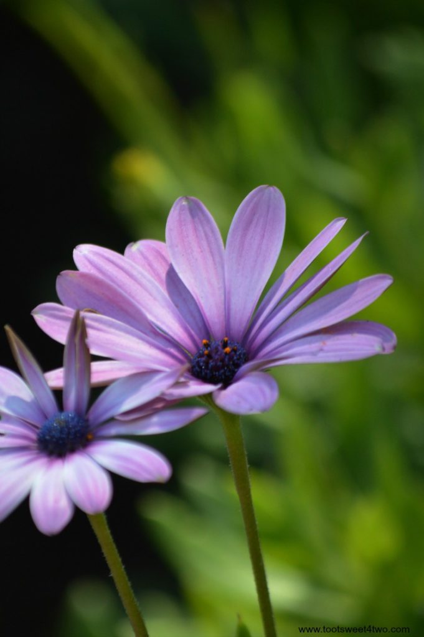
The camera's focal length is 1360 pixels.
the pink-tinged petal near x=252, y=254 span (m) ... 0.028
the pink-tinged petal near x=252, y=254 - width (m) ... 0.009
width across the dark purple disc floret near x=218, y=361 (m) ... 0.010
